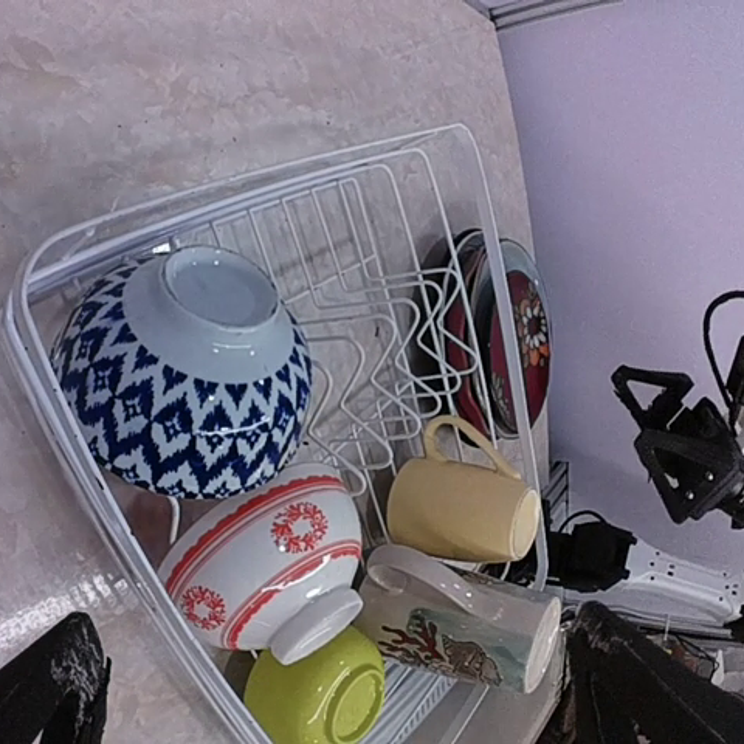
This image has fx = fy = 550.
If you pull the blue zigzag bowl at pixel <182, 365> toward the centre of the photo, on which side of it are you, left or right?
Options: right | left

right

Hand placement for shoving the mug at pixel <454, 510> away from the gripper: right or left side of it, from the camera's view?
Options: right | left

left

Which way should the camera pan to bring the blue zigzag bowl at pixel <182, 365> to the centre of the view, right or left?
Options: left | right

left

